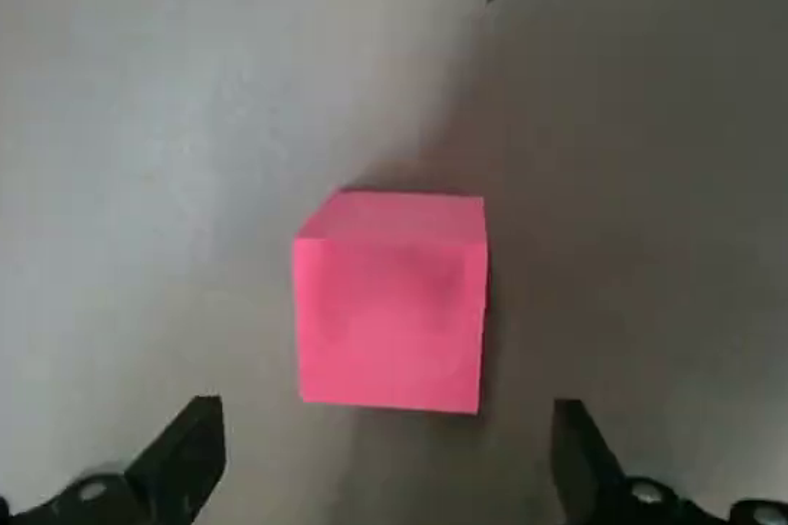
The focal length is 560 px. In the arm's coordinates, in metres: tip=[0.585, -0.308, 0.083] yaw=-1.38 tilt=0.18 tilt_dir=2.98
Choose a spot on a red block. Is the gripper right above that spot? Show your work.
Red block: at (391, 300)
Spot straight below the gripper: (400, 364)
Offset right in the picture ~ -0.003 m
Offset up in the picture ~ 0.022 m
Picture right, in the arm's axes = (cos(yaw), sin(yaw)) = (cos(-1.38), sin(-1.38)) = (0.190, -0.982)
Picture up, in the arm's axes = (-sin(yaw), cos(yaw)) = (0.982, 0.190)
Move = offset right * picture right + offset up * picture up = -0.003 * (0.190, -0.982) + 0.022 * (0.982, 0.190) = (0.021, 0.007) m
Goal = tip + move = (0.585, -0.308) + (0.021, 0.007) = (0.606, -0.301) m
Distance to move = sqrt(0.021**2 + 0.007**2) = 0.022 m
Lined up (within 0.02 m)? 0.022 >= 0.02, so no
